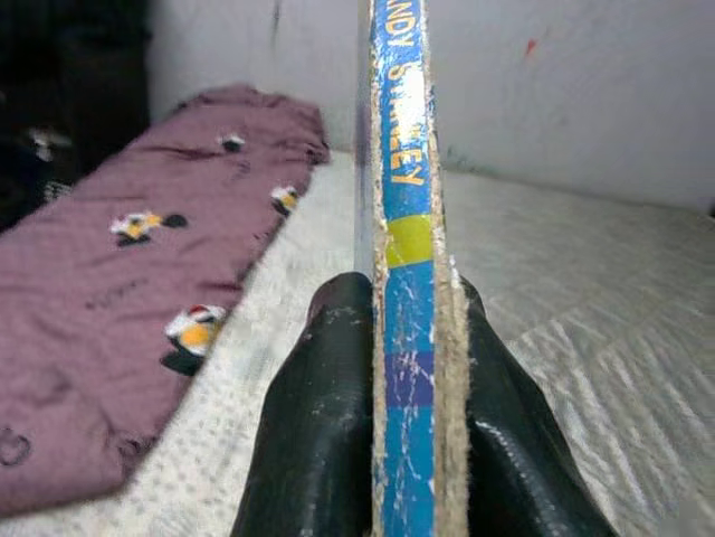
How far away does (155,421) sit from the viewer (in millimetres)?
487

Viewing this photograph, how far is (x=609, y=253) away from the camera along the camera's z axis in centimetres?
105.3

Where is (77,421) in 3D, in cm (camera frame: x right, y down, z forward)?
(-28.2, 14.9, 44.7)

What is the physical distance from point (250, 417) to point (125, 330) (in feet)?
0.696

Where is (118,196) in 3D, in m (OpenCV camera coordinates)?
(-0.485, -0.148, 0.899)

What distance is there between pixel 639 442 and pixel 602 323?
0.263 meters

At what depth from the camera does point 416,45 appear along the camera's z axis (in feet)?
0.276

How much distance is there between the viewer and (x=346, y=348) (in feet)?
0.230

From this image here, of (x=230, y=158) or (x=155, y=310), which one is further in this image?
(x=230, y=158)

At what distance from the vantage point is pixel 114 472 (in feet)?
1.380

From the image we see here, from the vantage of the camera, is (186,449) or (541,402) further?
(186,449)

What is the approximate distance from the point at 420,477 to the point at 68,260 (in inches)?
32.08

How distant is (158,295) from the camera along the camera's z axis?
2.159 ft

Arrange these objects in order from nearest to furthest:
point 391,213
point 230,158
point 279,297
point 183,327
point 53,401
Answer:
point 391,213
point 53,401
point 183,327
point 279,297
point 230,158

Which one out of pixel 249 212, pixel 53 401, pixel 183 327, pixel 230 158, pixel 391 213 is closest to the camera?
pixel 391 213

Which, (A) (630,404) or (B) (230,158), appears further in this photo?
(B) (230,158)

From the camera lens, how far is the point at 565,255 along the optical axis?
1006mm

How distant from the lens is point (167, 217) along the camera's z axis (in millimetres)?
857

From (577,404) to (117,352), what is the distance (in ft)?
1.983

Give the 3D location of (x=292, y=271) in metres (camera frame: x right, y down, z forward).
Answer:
(-0.122, 0.002, 0.800)

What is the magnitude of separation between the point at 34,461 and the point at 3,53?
3.282ft

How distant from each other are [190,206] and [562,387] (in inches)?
29.08

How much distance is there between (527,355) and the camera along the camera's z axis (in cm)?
69.5
